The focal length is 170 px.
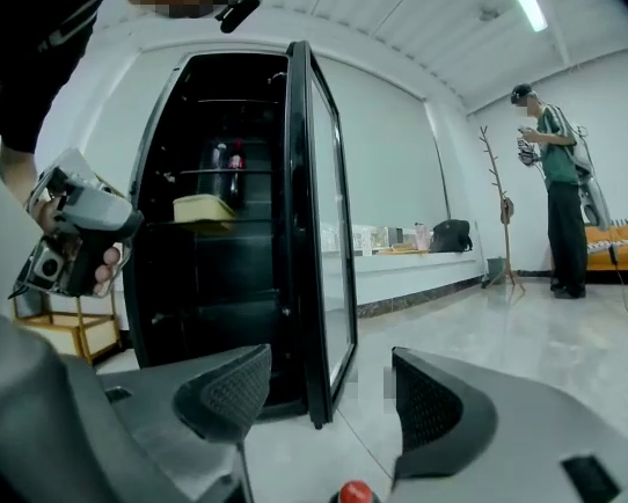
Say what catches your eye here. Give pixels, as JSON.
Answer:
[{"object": "person", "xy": [554, 184]}, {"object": "orange sofa", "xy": [623, 240]}, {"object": "coat stand", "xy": [505, 211]}]

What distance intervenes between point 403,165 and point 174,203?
72.12 inches

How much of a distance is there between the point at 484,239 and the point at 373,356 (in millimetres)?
2211

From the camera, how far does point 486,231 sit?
5.322 feet

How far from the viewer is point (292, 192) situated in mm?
311

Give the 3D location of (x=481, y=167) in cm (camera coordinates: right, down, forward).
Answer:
(240.5, -126.4, 176.9)

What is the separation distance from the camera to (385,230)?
1362 millimetres

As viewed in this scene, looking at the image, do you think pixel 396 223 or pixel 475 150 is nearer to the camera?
pixel 396 223

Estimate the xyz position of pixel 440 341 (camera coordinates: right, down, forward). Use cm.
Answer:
(54.1, 38.7, 58.8)

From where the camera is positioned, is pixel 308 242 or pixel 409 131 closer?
pixel 308 242

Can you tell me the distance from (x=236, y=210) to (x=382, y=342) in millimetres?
797

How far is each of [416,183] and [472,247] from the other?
0.933 m

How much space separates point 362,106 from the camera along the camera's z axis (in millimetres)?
1395

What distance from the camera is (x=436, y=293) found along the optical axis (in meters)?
1.224

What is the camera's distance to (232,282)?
56.2cm

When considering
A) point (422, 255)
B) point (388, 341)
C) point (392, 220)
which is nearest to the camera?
point (388, 341)

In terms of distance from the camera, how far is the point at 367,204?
1.320 metres

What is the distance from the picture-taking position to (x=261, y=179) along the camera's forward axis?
64.7 centimetres
